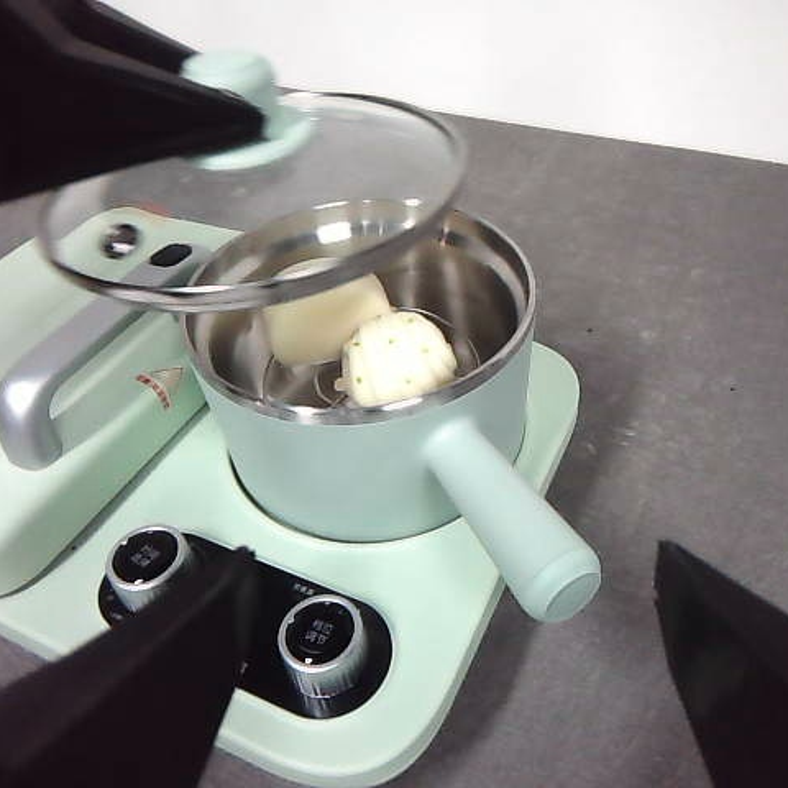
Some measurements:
forward reach from the gripper tips to the chrome handle seen at column 23, row 422 (centimetres) ... 18.7
L/R of the chrome handle seen at column 23, row 422 w.r.t. gripper ... left
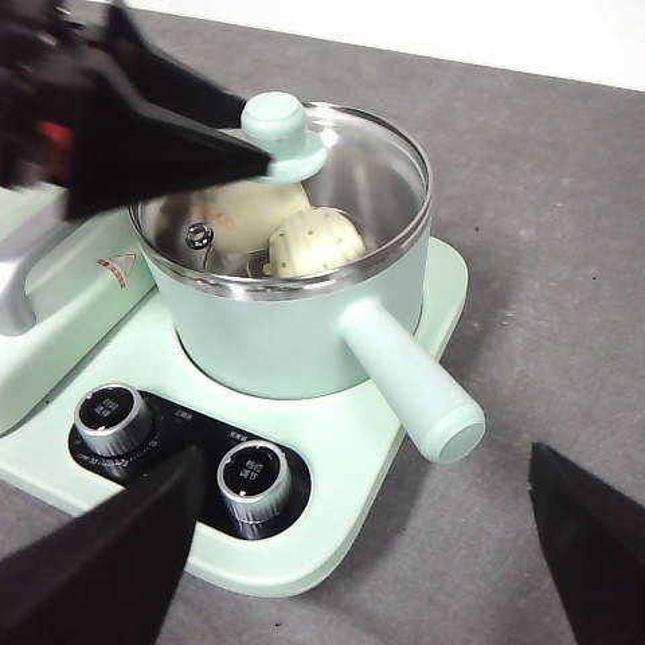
forward reach from the gripper tips to the chrome handle seen at column 3, row 272 (centimetres) ... 19.2
L/R of the chrome handle seen at column 3, row 272 w.r.t. gripper ... left
